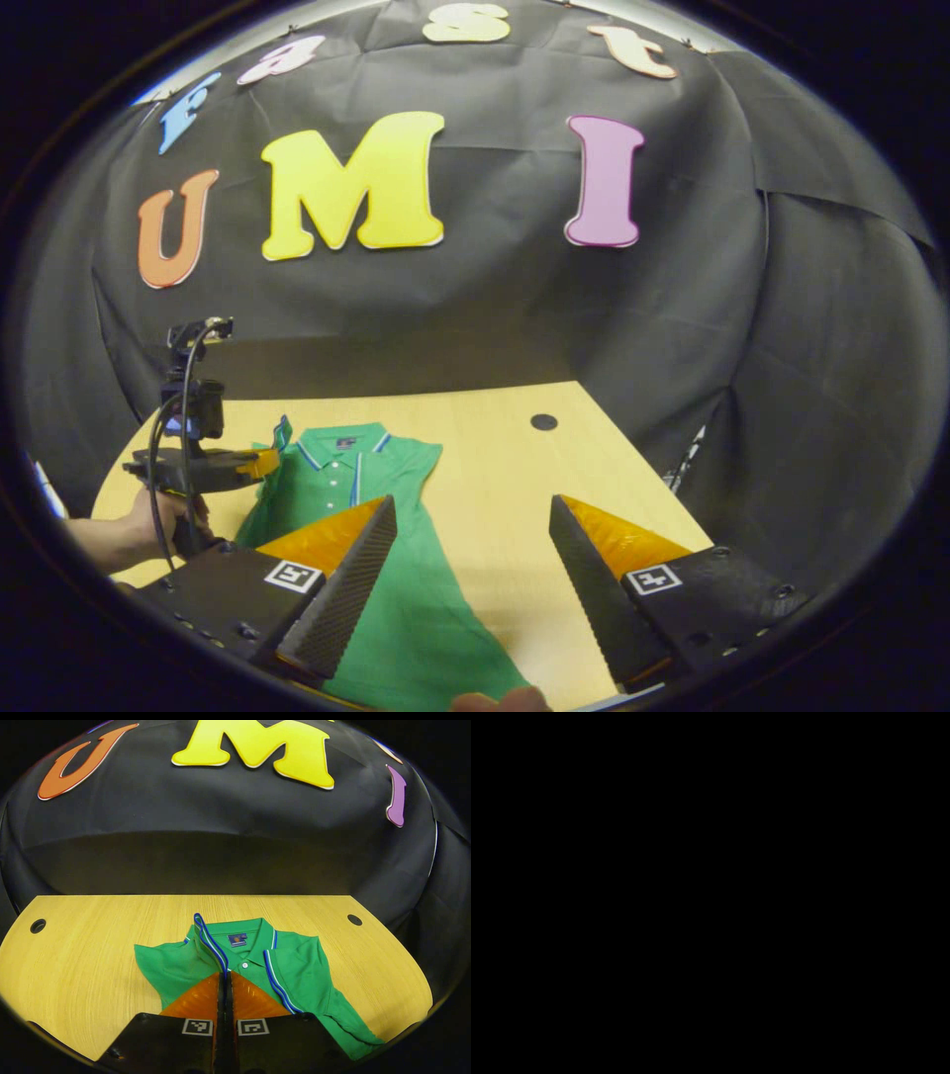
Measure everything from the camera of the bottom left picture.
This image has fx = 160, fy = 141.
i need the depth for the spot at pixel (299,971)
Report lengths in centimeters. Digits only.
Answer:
20
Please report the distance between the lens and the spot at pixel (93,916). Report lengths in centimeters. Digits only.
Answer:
21
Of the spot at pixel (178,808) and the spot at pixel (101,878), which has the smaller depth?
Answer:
spot at pixel (178,808)
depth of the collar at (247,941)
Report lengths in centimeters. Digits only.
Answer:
24
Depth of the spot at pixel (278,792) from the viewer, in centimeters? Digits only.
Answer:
21
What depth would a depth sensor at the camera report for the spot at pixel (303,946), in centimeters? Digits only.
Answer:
24
